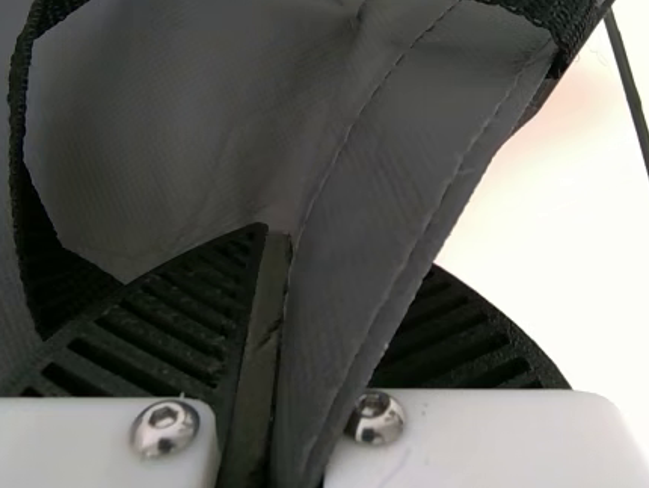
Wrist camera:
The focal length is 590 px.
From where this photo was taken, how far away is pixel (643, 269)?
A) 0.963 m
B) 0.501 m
B
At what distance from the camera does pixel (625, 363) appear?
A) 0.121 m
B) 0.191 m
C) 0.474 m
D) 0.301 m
C
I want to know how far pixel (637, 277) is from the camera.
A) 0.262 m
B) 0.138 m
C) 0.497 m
C
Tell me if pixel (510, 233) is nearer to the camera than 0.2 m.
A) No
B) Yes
A
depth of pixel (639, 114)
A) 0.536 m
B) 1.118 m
A
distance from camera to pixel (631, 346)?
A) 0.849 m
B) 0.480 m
B
